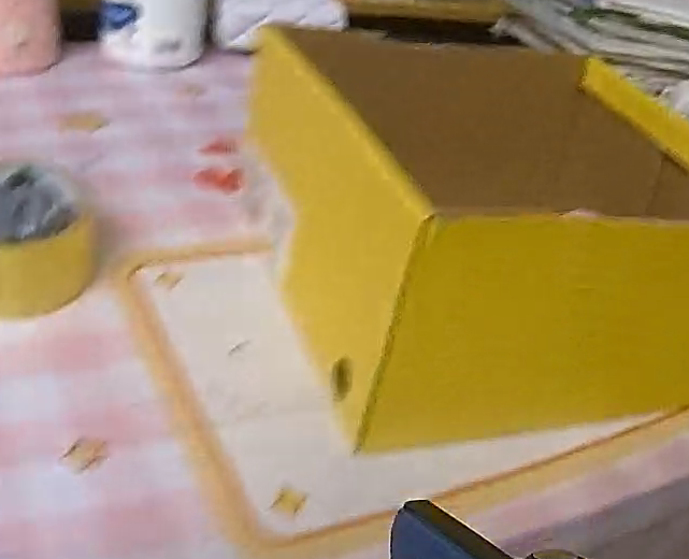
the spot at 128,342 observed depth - 37.7cm
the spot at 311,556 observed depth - 29.8cm
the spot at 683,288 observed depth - 35.7cm
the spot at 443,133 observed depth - 52.9cm
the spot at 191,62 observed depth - 70.1cm
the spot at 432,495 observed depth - 33.7cm
